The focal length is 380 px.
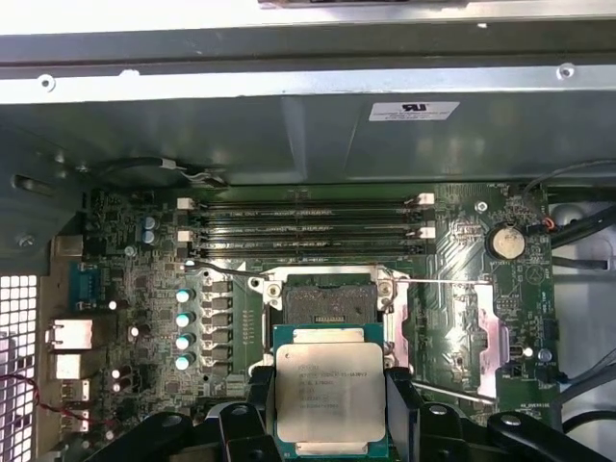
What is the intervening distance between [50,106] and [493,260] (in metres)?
0.241

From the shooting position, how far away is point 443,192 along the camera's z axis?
247 mm

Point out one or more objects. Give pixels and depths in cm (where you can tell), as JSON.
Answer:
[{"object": "cpu cover", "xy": [486, 342]}, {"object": "thin locking lever", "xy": [443, 281], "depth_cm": 24.2}, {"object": "case wall", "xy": [289, 134], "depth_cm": 16.0}, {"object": "green motherboard", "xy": [462, 241], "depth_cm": 24.4}]

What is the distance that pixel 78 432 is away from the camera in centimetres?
22.7

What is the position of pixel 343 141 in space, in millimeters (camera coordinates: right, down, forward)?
(17, -42, 171)

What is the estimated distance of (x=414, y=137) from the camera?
0.168 metres

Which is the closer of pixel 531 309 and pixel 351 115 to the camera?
pixel 351 115

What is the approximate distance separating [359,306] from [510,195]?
12.1 centimetres

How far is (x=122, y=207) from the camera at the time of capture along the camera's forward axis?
25.1 centimetres

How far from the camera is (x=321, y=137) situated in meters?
0.164

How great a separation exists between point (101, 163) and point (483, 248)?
227mm

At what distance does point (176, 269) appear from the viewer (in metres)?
0.247

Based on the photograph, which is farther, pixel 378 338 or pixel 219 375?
pixel 219 375

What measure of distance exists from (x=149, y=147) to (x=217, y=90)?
94 millimetres

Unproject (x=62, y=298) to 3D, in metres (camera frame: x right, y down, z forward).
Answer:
(-0.147, 0.038, 0.228)

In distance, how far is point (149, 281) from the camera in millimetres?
246

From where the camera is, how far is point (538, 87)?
0.327 feet

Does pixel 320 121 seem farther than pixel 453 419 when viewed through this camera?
Yes
